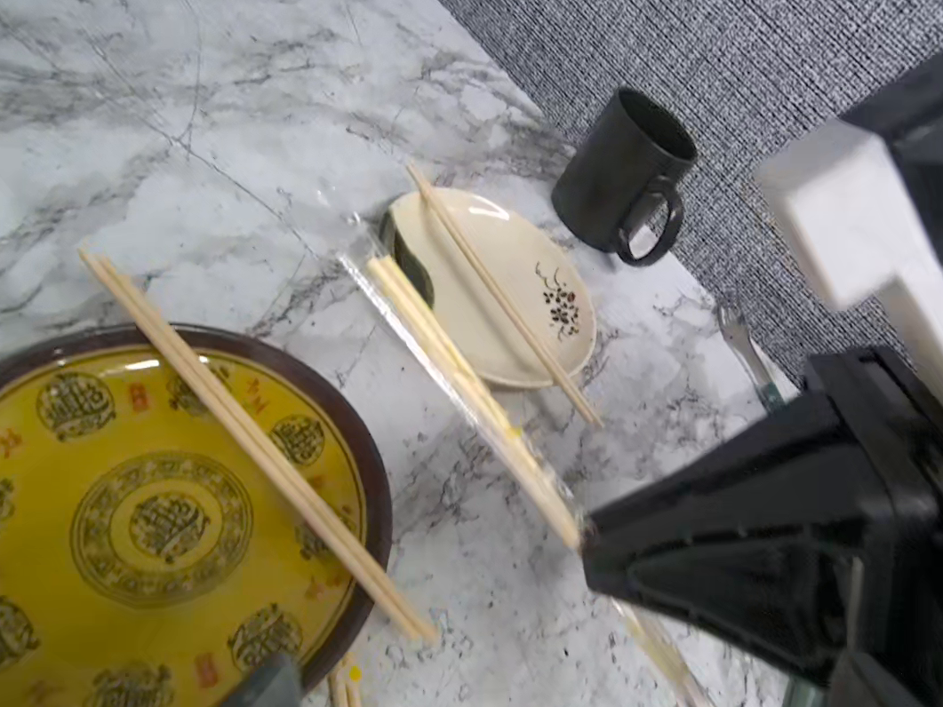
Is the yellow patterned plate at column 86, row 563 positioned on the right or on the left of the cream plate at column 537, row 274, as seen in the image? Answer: Left.
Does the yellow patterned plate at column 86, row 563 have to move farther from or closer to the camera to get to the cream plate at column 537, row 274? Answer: Farther.
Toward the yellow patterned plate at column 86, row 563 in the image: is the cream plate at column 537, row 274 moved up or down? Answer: Down.
